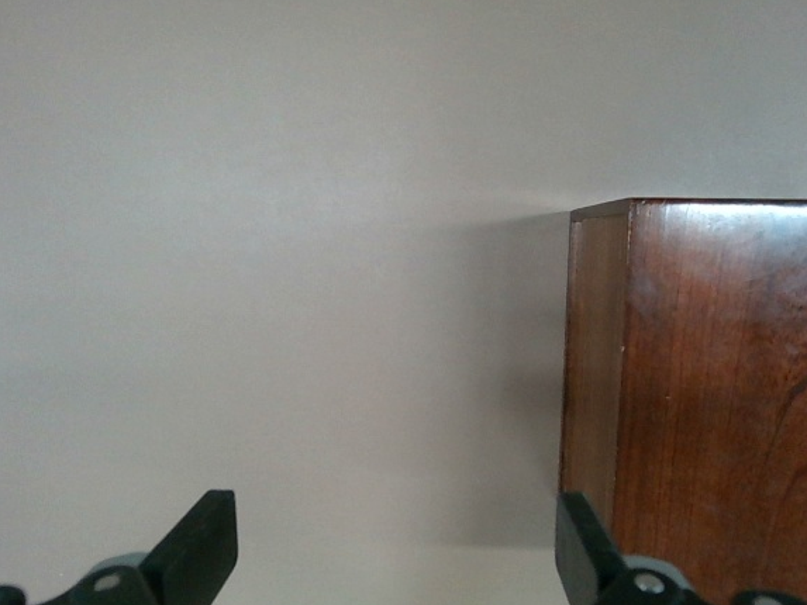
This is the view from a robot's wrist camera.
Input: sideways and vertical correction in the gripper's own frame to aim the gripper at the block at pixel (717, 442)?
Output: right 234 mm, down 60 mm
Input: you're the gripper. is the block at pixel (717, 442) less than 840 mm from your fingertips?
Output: yes
